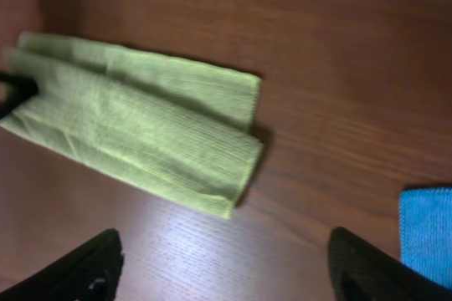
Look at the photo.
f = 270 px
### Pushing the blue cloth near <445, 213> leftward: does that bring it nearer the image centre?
yes

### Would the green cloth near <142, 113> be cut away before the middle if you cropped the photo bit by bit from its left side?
yes

